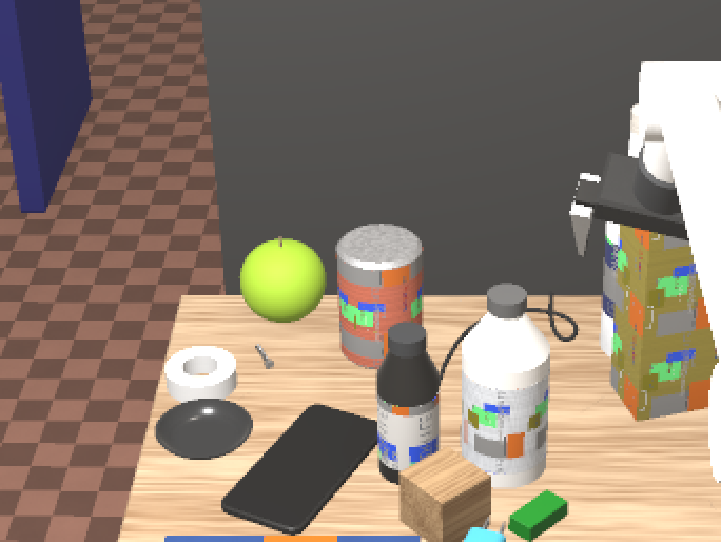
range the phone at [302, 469] to the bowl at [203, 429]	0.1 meters
camera range to the bottle at [507, 391]	1.3 meters
range to the bowl at [203, 429]	1.4 meters
the phone at [302, 469] observed depth	1.4 meters
measured depth of point [247, 433]	1.4 meters
